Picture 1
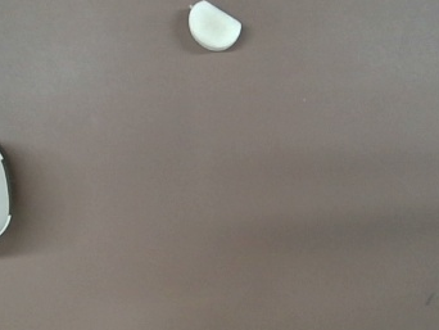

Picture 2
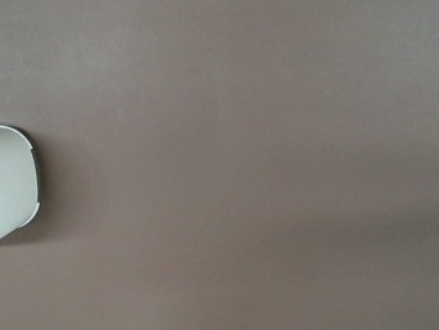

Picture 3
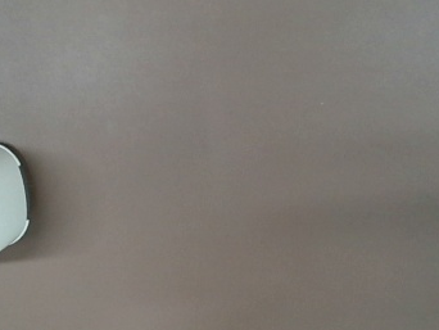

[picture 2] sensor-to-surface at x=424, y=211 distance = 652 mm
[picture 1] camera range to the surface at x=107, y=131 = 611 mm
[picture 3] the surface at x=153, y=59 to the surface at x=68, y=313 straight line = 349 mm
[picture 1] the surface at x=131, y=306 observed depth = 638 mm
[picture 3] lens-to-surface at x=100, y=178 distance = 619 mm
